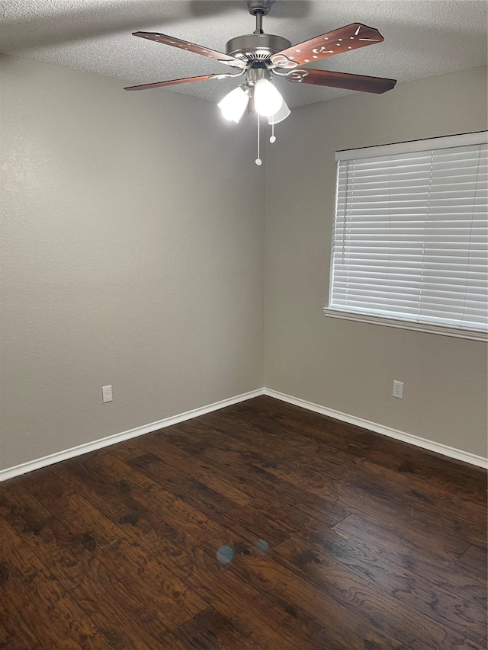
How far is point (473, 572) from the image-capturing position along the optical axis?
2.05 meters

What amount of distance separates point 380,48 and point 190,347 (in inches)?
89.9

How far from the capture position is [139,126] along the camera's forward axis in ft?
10.1

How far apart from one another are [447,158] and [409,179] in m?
0.27

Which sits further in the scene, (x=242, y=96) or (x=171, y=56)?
(x=171, y=56)

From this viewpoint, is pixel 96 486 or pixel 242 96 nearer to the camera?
pixel 242 96

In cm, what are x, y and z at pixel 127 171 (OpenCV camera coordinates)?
(-76, -101, 306)

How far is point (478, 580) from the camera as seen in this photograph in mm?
2002

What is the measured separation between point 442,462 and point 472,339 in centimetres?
81

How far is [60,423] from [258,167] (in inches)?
97.3

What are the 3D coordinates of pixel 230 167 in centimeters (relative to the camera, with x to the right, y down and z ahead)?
(-10, -123, 365)

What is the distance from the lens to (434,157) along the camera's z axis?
9.62ft

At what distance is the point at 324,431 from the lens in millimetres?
3451

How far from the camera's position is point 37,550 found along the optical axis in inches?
85.2

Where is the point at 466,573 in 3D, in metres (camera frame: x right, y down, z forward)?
(0.97, 1.08, 2.04)

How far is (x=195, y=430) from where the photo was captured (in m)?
3.46

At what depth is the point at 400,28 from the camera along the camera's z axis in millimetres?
2115

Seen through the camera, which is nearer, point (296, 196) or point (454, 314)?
point (454, 314)

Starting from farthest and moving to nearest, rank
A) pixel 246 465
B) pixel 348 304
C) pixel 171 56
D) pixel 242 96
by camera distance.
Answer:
pixel 348 304 → pixel 246 465 → pixel 171 56 → pixel 242 96

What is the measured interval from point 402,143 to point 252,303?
5.53 ft

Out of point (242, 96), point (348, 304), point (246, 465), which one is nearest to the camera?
point (242, 96)

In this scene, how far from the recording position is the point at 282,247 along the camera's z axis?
153 inches

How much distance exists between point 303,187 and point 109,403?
85.8 inches
